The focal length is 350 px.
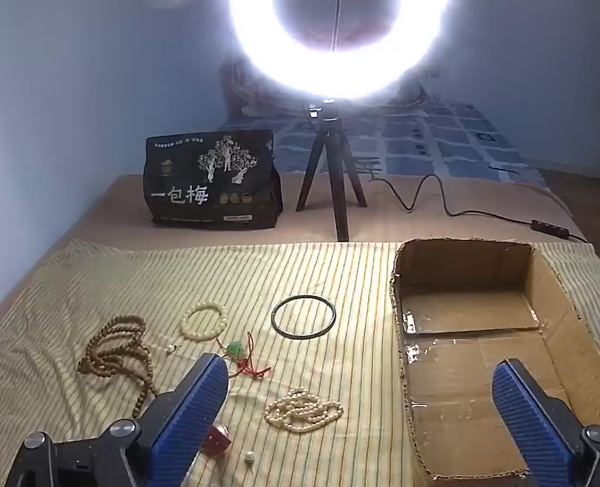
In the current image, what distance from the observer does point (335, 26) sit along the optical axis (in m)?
0.39

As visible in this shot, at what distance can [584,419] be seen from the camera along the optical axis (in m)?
0.20

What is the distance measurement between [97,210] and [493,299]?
2.445 ft

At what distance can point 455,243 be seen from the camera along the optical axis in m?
0.36

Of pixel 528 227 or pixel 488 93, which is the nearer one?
pixel 528 227

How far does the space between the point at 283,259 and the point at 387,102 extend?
0.93 meters

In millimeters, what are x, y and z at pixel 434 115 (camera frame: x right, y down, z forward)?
(493, -495, 1202)

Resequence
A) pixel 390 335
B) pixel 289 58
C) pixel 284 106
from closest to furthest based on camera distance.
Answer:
pixel 390 335 < pixel 289 58 < pixel 284 106

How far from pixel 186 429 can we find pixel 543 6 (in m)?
1.92

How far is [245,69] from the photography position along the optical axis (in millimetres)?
1168

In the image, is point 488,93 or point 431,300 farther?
point 488,93

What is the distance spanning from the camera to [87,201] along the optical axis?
683 millimetres

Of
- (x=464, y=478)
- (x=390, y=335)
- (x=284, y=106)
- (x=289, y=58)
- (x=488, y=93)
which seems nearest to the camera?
(x=464, y=478)

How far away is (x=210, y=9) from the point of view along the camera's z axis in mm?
1029

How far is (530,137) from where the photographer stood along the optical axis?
1.46 metres

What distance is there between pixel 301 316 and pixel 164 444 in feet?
1.04

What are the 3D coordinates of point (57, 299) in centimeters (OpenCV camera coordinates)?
(-37.3, 7.7, 43.5)

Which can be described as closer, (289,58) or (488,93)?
(289,58)

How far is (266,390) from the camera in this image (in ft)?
0.99

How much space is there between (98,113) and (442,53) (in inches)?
56.98

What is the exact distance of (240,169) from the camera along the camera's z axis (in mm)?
531

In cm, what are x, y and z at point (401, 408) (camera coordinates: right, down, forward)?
(8.4, 14.3, 27.1)

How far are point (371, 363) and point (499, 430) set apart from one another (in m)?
0.14
